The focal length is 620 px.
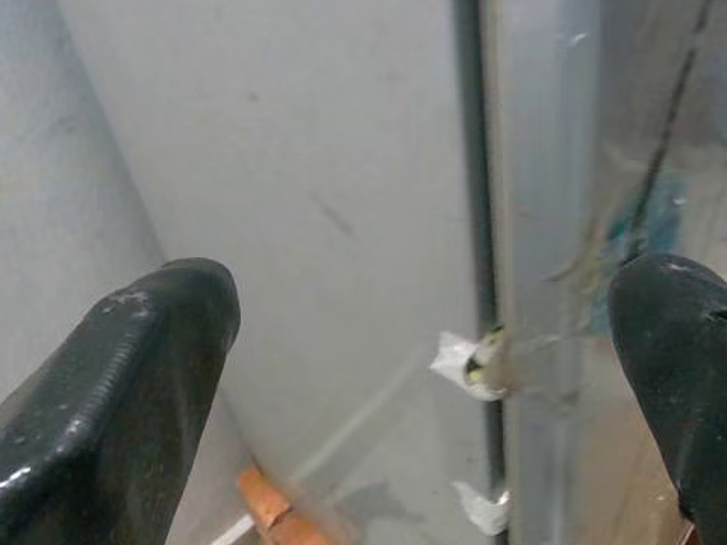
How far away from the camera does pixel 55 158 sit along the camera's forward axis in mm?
573

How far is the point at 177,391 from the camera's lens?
7.6 cm

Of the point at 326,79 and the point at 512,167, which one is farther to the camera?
the point at 326,79

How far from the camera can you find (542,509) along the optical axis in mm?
338

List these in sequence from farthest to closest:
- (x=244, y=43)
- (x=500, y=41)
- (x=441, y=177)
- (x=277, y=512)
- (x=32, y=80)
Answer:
1. (x=277, y=512)
2. (x=32, y=80)
3. (x=244, y=43)
4. (x=441, y=177)
5. (x=500, y=41)

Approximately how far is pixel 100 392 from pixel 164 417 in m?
0.012

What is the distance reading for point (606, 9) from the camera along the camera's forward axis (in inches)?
7.23

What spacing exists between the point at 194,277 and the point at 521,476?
27.3 cm

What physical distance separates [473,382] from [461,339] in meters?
0.025

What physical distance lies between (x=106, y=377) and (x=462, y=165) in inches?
6.89

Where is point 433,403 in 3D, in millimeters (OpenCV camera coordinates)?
(39, 73, 340)

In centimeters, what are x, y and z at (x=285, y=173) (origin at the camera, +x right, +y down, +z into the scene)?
(-4.2, -5.3, 32.8)

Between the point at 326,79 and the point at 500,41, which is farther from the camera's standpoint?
the point at 326,79

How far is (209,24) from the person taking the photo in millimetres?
306

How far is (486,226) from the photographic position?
0.231m

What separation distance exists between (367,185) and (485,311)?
0.076 m

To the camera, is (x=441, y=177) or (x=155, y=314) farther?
(x=441, y=177)

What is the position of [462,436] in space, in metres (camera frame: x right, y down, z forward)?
(0.054, 0.090, 0.336)

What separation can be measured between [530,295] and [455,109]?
79 mm

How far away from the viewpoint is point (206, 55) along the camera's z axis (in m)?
0.323

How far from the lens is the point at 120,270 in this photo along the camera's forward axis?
0.654 metres

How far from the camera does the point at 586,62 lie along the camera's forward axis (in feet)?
0.616

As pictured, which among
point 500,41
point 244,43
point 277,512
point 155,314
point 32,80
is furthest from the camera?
point 277,512
